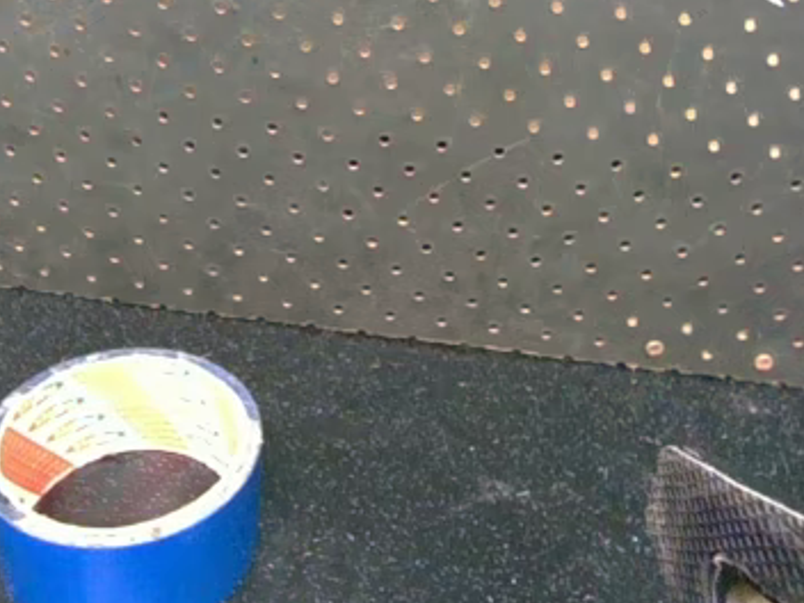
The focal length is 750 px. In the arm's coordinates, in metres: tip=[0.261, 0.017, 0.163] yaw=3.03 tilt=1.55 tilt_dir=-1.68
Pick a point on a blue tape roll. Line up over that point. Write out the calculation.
Blue tape roll: pixel (124, 487)
Spot straight below the gripper: below the picture
Offset right in the picture ≈ -0.062 m
Offset up in the picture ≈ 0.131 m
Picture right, in the arm's axes = (cos(yaw), sin(yaw)) = (cos(3.03), sin(3.03)) = (-0.994, 0.111)
Picture up, in the arm's axes = (-sin(yaw), cos(yaw)) = (-0.111, -0.994)
Move = offset right × picture right + offset up × picture up = -0.062 × (-0.994, 0.111) + 0.131 × (-0.111, -0.994) = (0.047, -0.137) m
Goal = tip + move = (0.261, 0.017) + (0.047, -0.137) = (0.308, -0.120) m
Distance to move = √(0.047² + (-0.137)²) = 0.145 m
Lined up before the move (within 0.02 m)? 0.145 ≥ 0.02, so no
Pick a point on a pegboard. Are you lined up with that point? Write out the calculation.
Pegboard: pixel (492, 113)
Spot straight below the gripper: below the picture
Offset right in the picture ≈ 0.080 m
Offset up in the picture ≈ 0.237 m
Picture right, in the arm's axes = (cos(yaw), sin(yaw)) = (cos(3.03), sin(3.03)) = (-0.994, 0.111)
Picture up, in the arm's axes = (-sin(yaw), cos(yaw)) = (-0.111, -0.994)
Move = offset right × picture right + offset up × picture up = 0.080 × (-0.994, 0.111) + 0.237 × (-0.111, -0.994) = (-0.106, -0.227) m
Goal = tip + move = (0.261, 0.017) + (-0.106, -0.227) = (0.155, -0.210) m
Distance to move = √((-0.106)² + (-0.227)²) = 0.251 m
Lined up (within 0.02 m)? 0.251 ≥ 0.02, so no
